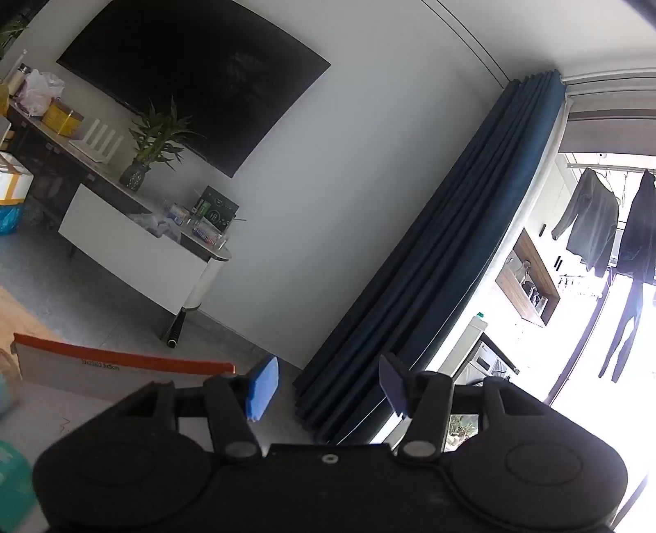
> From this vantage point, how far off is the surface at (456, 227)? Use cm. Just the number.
133.0
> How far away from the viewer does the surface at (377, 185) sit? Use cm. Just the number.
150.2
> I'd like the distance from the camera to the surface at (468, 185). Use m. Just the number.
1.398
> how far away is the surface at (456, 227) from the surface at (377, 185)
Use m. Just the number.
0.459
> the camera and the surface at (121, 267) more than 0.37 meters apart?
yep
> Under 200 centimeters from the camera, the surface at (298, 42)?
yep
